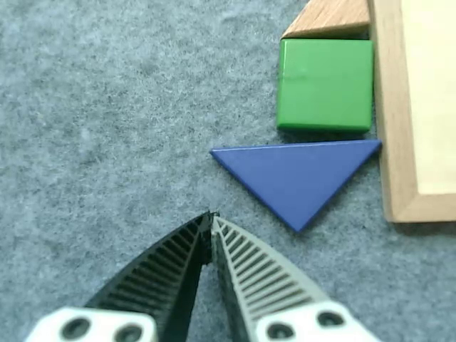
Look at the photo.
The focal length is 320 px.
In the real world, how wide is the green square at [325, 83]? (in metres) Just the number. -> 0.034
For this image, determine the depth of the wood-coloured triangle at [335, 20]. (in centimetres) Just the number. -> 11.9
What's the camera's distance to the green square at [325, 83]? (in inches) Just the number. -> 4.6
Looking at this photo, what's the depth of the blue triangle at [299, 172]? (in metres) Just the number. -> 0.116
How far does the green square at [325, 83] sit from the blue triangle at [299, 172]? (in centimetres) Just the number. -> 3.4
